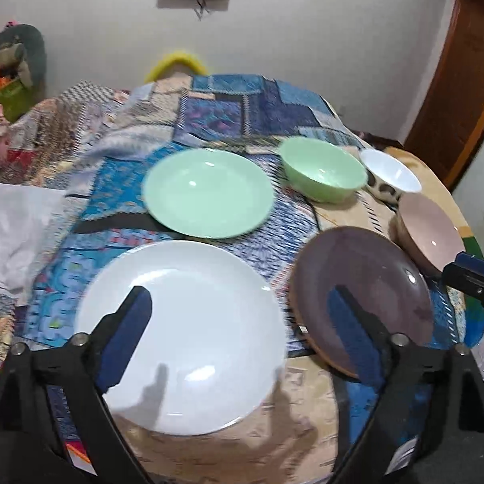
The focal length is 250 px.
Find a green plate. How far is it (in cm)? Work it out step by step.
Position in the image: (207, 194)
Endpoints: (142, 186), (273, 200)
Span in the image = √((273 - 142)² + (200 - 186)²) = 132 px
Actual span ≈ 18.4 cm
Depth = focal length · actual span / span in the image = 250 · 18.4 / 132 = 34.8 cm
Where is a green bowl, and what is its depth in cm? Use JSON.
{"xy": [319, 169], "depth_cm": 41.1}
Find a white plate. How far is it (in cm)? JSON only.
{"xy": [207, 358], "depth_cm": 19.4}
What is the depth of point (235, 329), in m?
0.218
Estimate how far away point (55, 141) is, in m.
0.644
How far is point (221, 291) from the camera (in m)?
0.243
